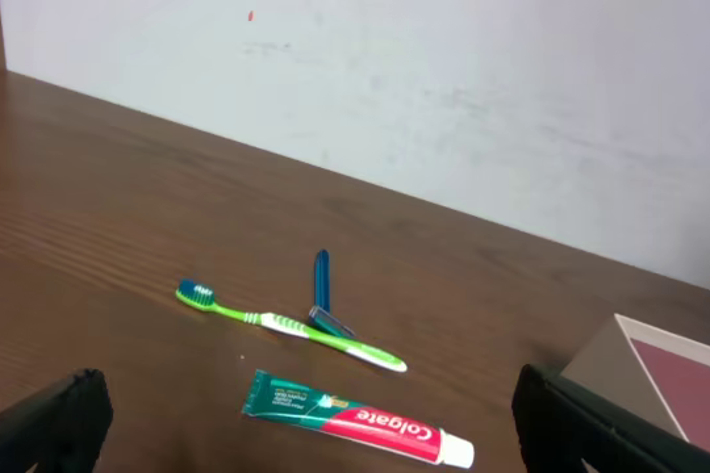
forward reach from the jaw tips to the toothbrush at x=195, y=293: 20.5 centimeters
lens-to-toothpaste at x=282, y=401 distance: 26.8 centimeters
vertical TCP jog to the toothpaste at x=282, y=401 in wrist frame: 13.8 centimeters down
lateral gap from the jaws to the toothbrush at x=195, y=293: 8.1 centimeters left
